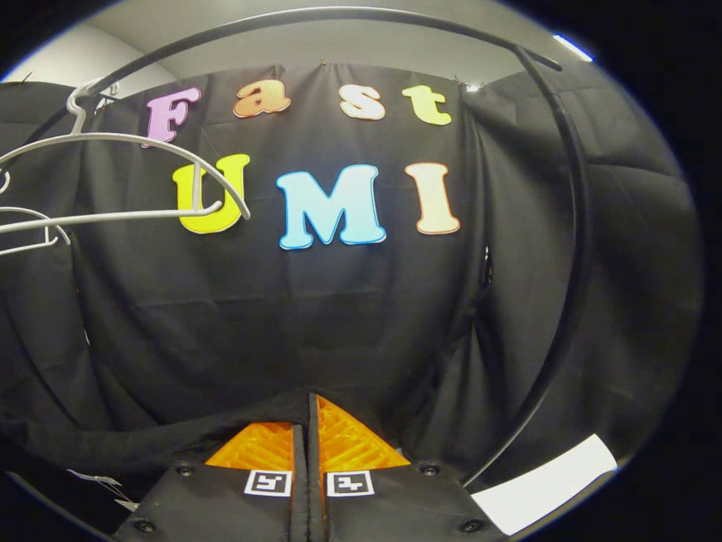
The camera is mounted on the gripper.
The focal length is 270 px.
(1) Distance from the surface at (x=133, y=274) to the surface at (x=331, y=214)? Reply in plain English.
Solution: Estimated: 77.6 cm.
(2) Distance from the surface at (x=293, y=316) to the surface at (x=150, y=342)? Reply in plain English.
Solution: Estimated: 58.2 cm.
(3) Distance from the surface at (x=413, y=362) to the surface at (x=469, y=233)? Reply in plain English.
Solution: Estimated: 57.3 cm.
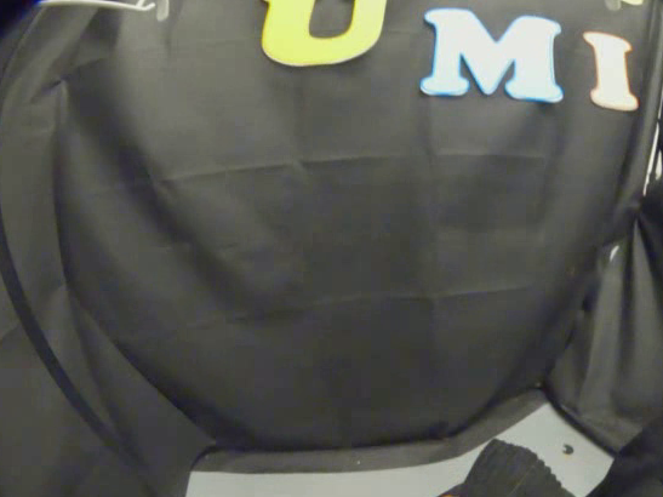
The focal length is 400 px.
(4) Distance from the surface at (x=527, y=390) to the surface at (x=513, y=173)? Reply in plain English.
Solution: Estimated: 84.4 cm.
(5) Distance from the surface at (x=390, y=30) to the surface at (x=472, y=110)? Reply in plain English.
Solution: Estimated: 28.4 cm.
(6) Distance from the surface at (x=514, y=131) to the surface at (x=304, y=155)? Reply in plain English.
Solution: Estimated: 47.8 cm.
